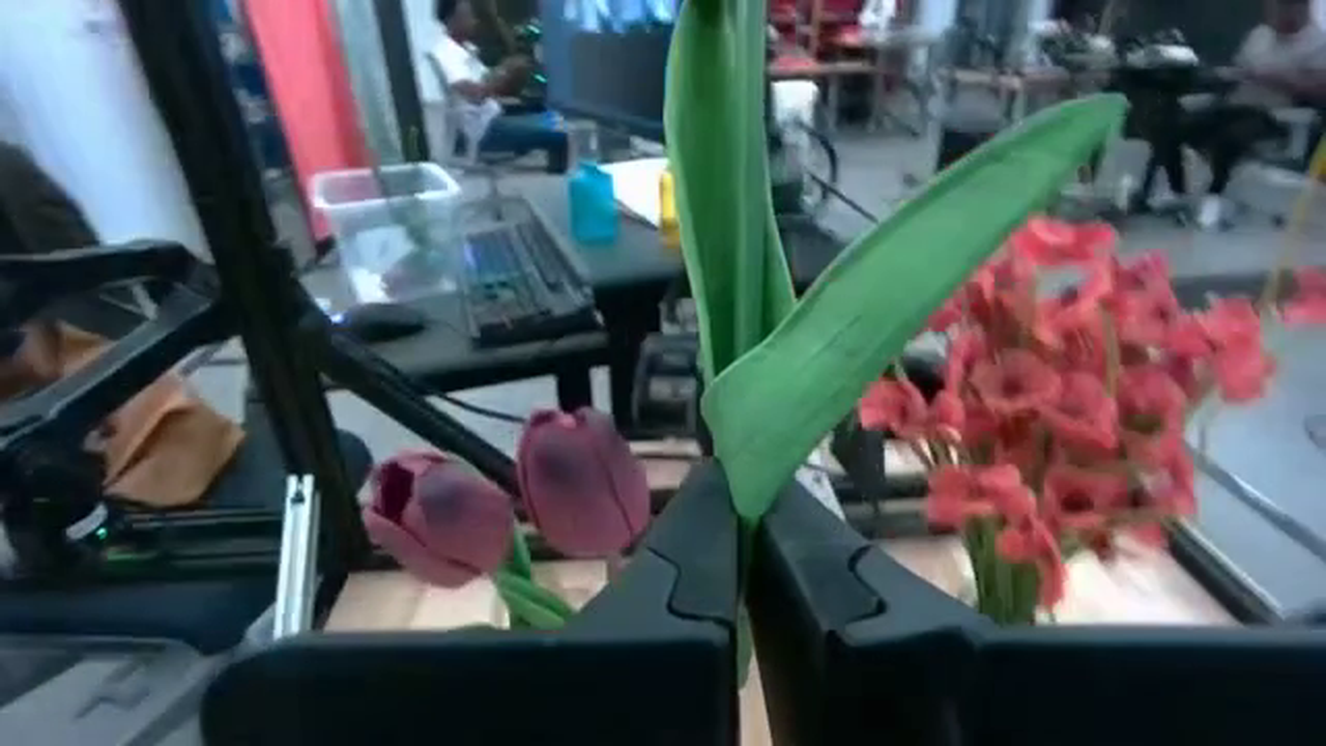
How long is the dark red tulip at (440,519) please in centimetres? Round it. Spell it out. Four centimetres.
How wide must the gripper open to fit around the dark red tulip at (440,519) in centimetres? Round it. Spell it out. Three centimetres.
Which has the lower depth value, the dark red tulip at (440,519) or the green leaf at (535,604)? The dark red tulip.
